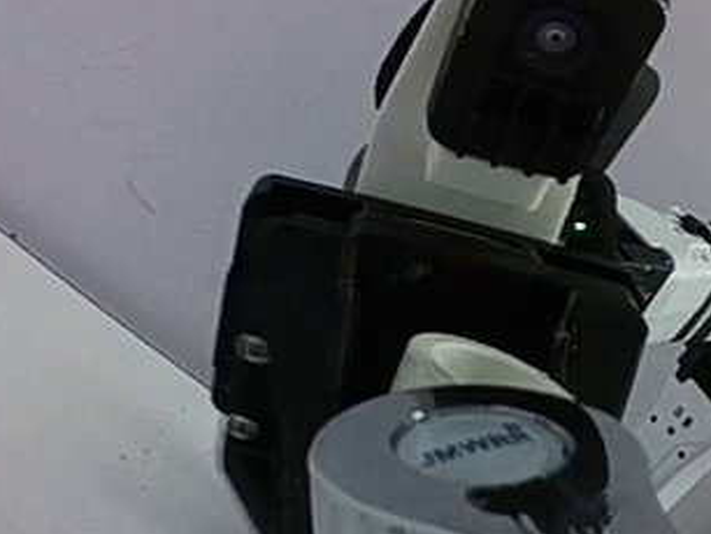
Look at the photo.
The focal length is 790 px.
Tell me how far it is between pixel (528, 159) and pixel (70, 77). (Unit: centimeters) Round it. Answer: Around 69 centimetres, point to point.
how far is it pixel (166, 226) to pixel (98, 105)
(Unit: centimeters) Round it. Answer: About 14 centimetres apart.
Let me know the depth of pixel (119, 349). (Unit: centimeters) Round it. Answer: The depth is 75 centimetres.
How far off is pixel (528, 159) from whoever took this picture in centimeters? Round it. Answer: 16 centimetres or so.
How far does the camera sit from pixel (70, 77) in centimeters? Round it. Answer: The depth is 75 centimetres.
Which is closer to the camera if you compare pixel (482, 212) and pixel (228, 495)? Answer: Pixel (482, 212) is nearer the lens.
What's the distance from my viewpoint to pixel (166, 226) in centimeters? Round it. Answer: 77 centimetres, roughly.
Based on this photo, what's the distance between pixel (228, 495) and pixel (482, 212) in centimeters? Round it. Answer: I'd say 55 centimetres.
